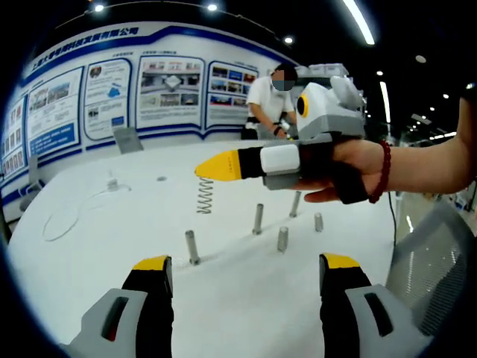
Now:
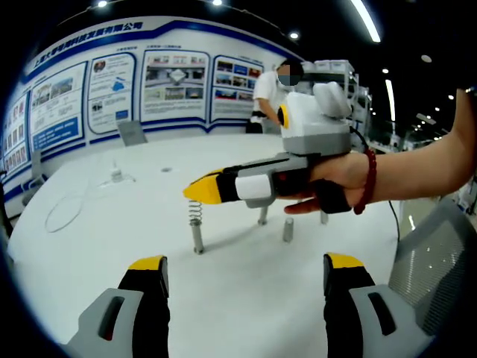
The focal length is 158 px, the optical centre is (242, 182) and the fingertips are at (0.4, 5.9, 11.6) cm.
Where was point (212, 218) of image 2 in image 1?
[207, 230]
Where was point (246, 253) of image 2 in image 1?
[241, 263]
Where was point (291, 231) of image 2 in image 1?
[286, 240]
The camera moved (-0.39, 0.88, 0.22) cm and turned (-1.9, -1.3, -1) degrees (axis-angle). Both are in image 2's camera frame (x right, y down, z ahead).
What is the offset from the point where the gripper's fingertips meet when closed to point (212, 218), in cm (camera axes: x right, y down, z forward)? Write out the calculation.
In image 1: (207, 230)
Lens distortion: small
With the camera's turn undone = (207, 230) rotated by (1.9, 1.3, 1) degrees = (210, 224)
Disparity in y = 224 − 218 = 6 px, too small to triangulate
Estimated depth ≈ 28.0 cm
Right of the camera ≈ -5.4 cm
Down from the camera ≈ 6.6 cm
From the fingertips = (right, down, depth) − fingertips = (-5.4, 6.6, 28.0) − (0.4, 5.9, 11.6) = (-5.8, 0.7, 16.4) cm
If I closed now, would that point be between the fingertips? no
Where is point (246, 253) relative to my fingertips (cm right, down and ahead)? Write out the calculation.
In image 1: (241, 263)
Lens distortion: small
With the camera's turn undone = (241, 263) rotated by (1.9, 1.3, 1) degrees = (243, 256)
Disparity in x = 243 − 246 = -3 px, too small to triangulate
Estimated depth ≈ 21.3 cm
Right of the camera ≈ 0.5 cm
Down from the camera ≈ 10.2 cm
From the fingertips = (right, down, depth) − fingertips = (0.5, 10.2, 21.3) − (0.4, 5.9, 11.6) = (0.1, 4.3, 9.7) cm
If I closed now, would that point be between the fingertips? no
